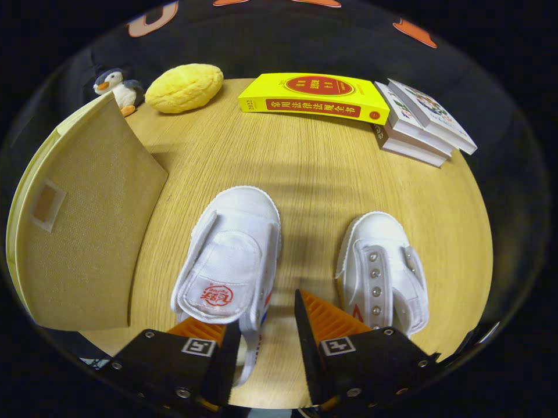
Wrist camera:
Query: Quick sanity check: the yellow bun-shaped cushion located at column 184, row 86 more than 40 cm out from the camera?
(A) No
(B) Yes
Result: A
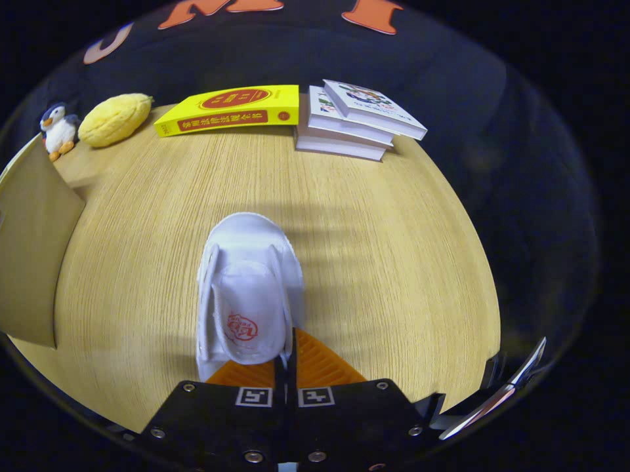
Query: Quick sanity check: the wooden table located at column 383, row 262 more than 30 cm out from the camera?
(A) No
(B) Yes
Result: A
